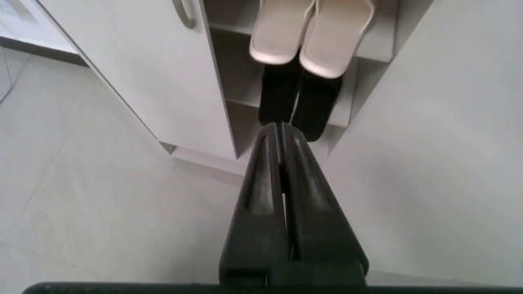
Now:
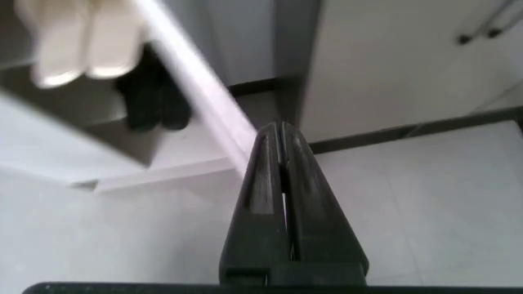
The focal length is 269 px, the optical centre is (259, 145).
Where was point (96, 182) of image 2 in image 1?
[175, 148]
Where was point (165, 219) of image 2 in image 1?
[222, 210]
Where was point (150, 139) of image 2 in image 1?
[247, 132]
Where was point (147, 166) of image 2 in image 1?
[237, 156]
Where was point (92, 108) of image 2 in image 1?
[229, 86]
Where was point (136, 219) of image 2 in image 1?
[195, 198]
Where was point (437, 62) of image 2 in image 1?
out of view
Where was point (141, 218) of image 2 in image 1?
[200, 199]
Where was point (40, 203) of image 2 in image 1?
[117, 145]
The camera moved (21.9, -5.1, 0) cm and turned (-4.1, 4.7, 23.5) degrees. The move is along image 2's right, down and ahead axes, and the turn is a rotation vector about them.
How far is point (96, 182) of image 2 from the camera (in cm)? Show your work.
Match in image 1: (175, 148)
Lens distortion: small
With the camera's turn undone = (175, 148) rotated by (4.1, -4.7, -23.5) degrees = (156, 168)
Disparity in x = 156 - 96 = 60 px
Pixels from centre = 156 - 259 = -103 px
Depth = (focal length × move right - pixels from centre × move ahead) / disparity = (269 × 21.9 - (-103) × 0) / 60 = (5891.1 - 0) / 60 = 5891.1 / 60 = 98.2 cm
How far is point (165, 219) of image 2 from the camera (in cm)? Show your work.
Match in image 1: (222, 210)
Lens distortion: small
With the camera's turn undone = (222, 210) rotated by (4.1, -4.7, -23.5) degrees = (226, 205)
Disparity in x = 226 - 165 = 61 px
Pixels from centre = 226 - 259 = -33 px
Depth = (focal length × move right - pixels from centre × move ahead) / disparity = (269 × 21.9 - (-33) × 0) / 61 = (5891.1 - 0) / 61 = 5891.1 / 61 = 96.6 cm
